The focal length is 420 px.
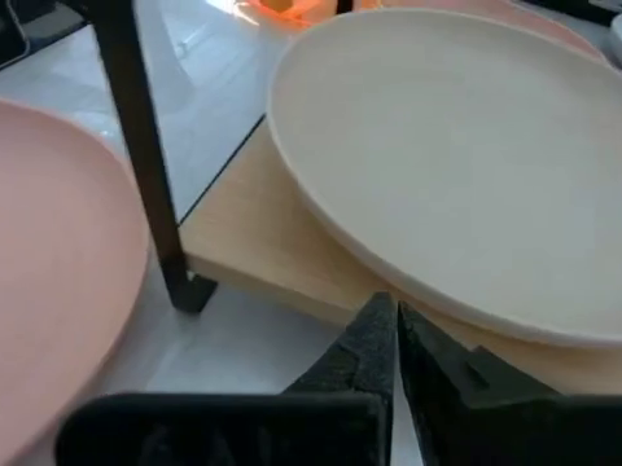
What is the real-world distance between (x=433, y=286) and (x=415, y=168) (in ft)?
0.274

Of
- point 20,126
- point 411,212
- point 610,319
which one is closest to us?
point 610,319

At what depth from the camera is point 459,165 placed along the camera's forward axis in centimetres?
18.8

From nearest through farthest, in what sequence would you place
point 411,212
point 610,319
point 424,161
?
point 610,319 → point 411,212 → point 424,161

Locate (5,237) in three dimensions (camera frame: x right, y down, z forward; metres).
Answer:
(-0.128, 0.002, 0.187)

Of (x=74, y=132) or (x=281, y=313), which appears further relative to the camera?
(x=74, y=132)

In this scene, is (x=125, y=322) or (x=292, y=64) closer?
(x=125, y=322)

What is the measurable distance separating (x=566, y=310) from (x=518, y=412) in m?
0.121

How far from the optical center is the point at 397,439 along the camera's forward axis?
152mm

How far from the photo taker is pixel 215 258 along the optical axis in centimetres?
14.4

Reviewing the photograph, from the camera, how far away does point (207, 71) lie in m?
0.302

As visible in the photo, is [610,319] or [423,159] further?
[423,159]

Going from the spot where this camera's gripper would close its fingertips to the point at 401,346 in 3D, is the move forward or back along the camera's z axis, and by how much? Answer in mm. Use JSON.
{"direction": "back", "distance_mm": 18}

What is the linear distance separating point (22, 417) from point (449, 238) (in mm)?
155

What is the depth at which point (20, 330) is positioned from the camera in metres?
0.160

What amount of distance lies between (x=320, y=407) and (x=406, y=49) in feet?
0.694

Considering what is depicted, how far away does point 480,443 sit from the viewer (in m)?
0.051

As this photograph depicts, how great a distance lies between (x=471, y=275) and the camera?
0.148 meters

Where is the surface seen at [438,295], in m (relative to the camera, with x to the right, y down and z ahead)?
(0.035, 0.017, 0.114)

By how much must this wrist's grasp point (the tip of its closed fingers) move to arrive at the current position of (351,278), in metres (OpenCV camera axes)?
(-0.005, -0.004, 0.038)

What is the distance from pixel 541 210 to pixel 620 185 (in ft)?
0.142

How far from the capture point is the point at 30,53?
0.922 ft

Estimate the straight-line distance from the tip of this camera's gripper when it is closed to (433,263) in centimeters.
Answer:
5.0

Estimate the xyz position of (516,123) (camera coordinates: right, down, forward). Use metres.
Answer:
(0.104, -0.056, 0.206)

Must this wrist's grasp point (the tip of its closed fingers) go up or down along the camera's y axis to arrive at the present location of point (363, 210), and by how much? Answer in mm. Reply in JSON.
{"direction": "up", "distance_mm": 28}

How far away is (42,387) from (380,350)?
0.126 m

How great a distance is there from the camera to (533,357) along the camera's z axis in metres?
0.133
